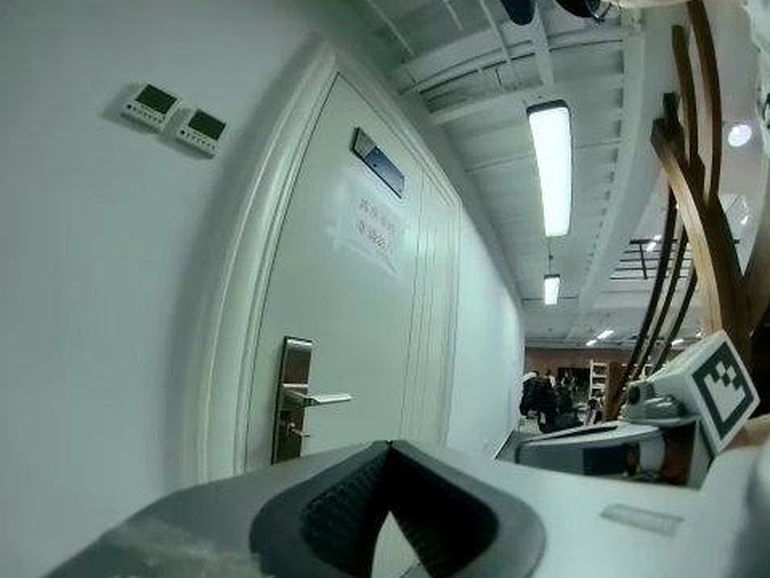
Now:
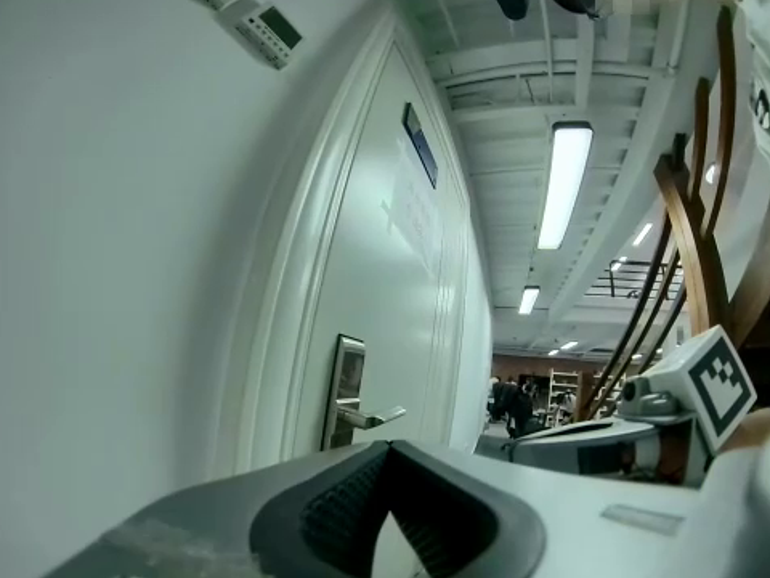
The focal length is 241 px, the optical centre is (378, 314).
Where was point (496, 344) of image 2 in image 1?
[529, 337]
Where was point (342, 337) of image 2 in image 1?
[288, 339]
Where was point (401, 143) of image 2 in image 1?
[349, 168]
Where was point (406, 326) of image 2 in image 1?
[368, 327]
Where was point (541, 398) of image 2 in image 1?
[581, 392]
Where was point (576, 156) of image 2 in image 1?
[559, 137]
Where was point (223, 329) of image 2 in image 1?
[190, 336]
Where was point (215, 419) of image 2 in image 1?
[187, 388]
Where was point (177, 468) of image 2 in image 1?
[163, 414]
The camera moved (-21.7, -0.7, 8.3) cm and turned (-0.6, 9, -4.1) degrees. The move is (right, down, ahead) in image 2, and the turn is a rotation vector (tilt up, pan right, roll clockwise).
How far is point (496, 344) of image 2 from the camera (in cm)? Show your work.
In image 1: (529, 337)
Lens distortion: too large to triangulate
Estimated depth ≈ 482.9 cm
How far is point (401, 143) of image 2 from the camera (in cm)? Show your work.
In image 1: (349, 168)
Lens distortion: too large to triangulate
Estimated depth ≈ 55.7 cm
